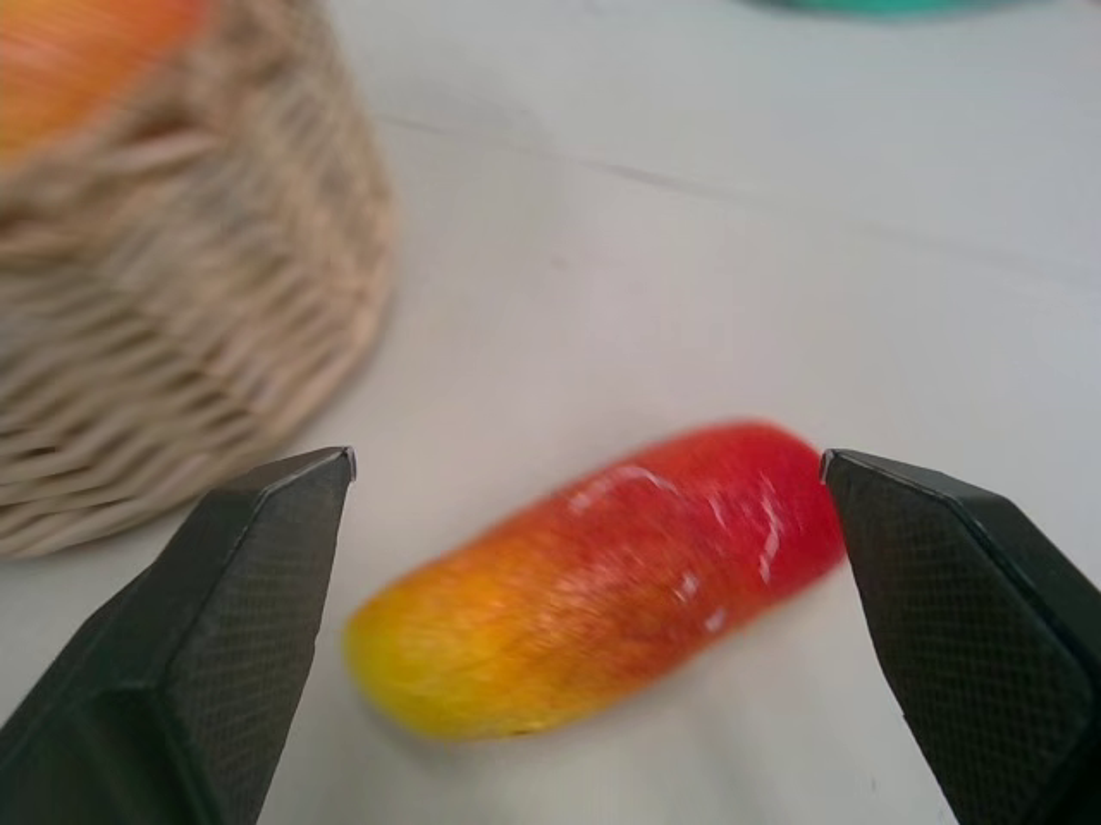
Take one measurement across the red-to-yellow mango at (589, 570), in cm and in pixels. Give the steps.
Physical span ≈ 4.5 cm
Endpoints: (548, 497), (650, 680)
Apparent span = √((650 − 548)² + (680 − 497)²) = 210 px
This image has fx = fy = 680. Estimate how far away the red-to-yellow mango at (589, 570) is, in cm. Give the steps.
Distance from the camera = focal length × physical span ÷ apparent span = 680 × 4.5 ÷ 210 = 14.6 cm
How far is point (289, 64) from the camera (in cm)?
15.0
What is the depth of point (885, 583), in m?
0.085
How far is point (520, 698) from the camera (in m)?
0.136
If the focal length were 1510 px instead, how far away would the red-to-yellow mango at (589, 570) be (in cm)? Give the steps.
Distance from the camera = focal length × physical span ÷ apparent span = 1510 × 4.5 ÷ 210 = 32.4 cm
